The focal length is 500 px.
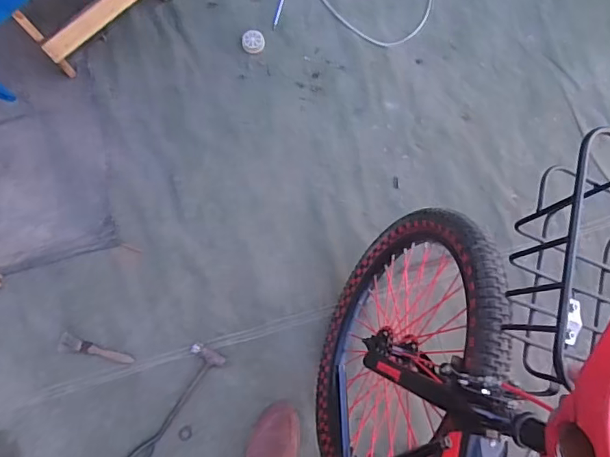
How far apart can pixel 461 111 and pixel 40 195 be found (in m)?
0.928

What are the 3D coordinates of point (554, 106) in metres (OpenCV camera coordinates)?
(0.581, -0.284, 1.138)

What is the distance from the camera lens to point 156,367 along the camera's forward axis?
1036 millimetres

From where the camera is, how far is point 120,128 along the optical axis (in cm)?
107.7

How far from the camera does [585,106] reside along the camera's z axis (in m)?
1.150

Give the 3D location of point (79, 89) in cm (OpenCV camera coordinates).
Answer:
(-47.7, -29.3, 107.6)

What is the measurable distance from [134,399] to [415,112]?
2.807 ft

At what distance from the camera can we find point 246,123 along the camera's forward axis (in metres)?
1.097

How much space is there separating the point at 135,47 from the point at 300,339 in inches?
28.46

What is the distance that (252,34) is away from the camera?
1.111m

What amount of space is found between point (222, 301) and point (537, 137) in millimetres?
793

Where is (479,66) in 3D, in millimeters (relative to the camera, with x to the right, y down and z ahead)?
(407, -378, 1149)

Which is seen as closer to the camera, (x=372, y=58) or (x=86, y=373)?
(x=86, y=373)

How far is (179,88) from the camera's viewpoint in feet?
3.621

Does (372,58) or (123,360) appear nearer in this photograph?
(123,360)

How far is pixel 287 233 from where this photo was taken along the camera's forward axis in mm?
1075

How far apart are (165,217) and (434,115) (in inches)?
24.92

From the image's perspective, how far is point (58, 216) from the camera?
1.057 m

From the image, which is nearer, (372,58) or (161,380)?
(161,380)

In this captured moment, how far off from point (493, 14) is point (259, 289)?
0.848 metres

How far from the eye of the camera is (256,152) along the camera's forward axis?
3.579ft
